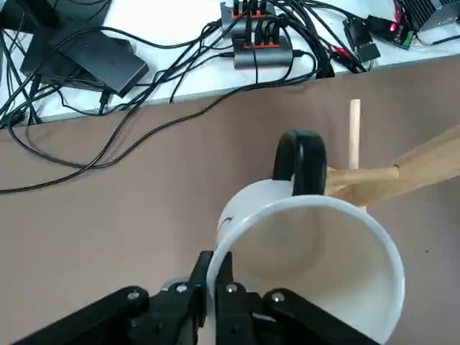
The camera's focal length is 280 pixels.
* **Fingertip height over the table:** 235 millimetres
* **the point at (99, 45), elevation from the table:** 43 millimetres
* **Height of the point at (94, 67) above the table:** 44 millimetres
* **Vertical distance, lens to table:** 399 millimetres
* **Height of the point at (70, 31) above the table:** 40 millimetres
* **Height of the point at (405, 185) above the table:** 221 millimetres
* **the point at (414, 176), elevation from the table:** 234 millimetres
